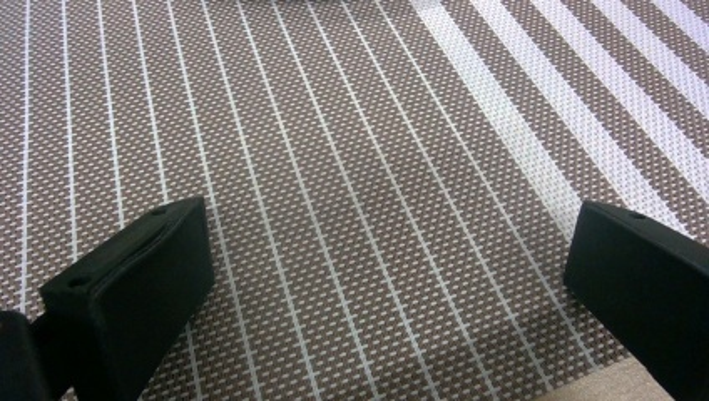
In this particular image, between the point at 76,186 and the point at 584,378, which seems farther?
the point at 76,186

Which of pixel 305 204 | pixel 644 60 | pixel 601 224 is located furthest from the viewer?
pixel 644 60

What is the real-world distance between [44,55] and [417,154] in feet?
0.463

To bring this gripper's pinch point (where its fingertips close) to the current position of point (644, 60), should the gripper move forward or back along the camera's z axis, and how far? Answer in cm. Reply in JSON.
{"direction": "forward", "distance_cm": 1.9}

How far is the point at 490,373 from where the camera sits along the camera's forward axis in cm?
8.7

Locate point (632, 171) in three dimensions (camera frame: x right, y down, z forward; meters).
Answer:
(0.086, -0.009, 0.112)

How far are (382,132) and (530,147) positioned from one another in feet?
0.156

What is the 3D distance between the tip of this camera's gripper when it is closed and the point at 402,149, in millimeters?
24

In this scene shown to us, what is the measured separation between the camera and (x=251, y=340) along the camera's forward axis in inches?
3.56

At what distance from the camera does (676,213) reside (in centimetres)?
10.6

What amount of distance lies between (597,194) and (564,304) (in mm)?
37

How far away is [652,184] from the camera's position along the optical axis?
110 mm

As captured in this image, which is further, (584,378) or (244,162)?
(244,162)

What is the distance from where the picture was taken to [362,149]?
0.115 metres

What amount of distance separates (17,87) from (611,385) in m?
0.202

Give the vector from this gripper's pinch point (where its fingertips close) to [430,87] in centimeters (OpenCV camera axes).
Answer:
(1.7, -4.7, 1.3)

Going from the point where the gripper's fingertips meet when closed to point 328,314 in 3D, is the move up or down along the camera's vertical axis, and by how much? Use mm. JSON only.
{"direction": "down", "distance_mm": 22}

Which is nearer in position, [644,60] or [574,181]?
[574,181]

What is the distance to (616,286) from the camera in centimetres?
7.2

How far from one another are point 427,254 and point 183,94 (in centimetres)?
9.8

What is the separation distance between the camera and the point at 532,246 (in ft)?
0.332

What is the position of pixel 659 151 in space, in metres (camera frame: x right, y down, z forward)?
(0.097, -0.016, 0.115)

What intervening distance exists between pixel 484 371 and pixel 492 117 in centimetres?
7.8

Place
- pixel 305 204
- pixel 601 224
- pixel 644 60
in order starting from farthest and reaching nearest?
pixel 644 60
pixel 305 204
pixel 601 224

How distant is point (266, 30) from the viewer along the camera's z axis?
138 mm

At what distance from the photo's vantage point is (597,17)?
14.2cm

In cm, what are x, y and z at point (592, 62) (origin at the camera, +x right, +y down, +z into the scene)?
(8.7, -5.1, 13.1)
